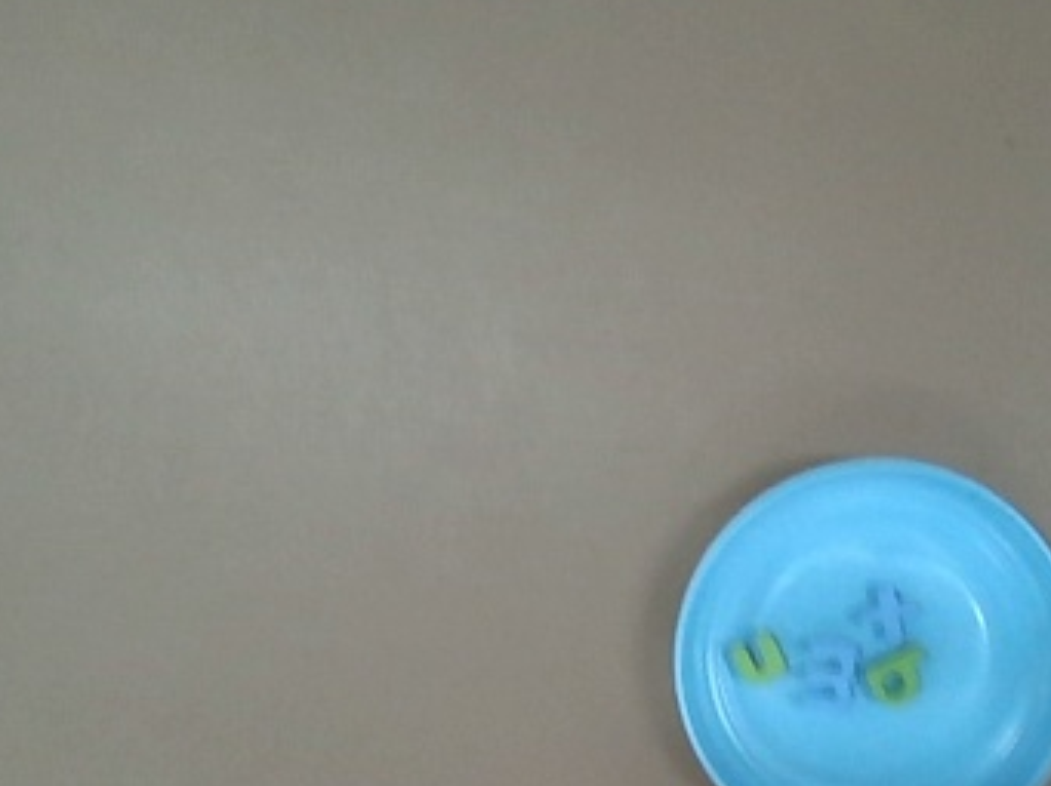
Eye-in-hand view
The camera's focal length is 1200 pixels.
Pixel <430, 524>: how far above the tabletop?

0.0 centimeters

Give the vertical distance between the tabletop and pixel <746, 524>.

2.2 centimeters

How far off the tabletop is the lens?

61.6 centimeters

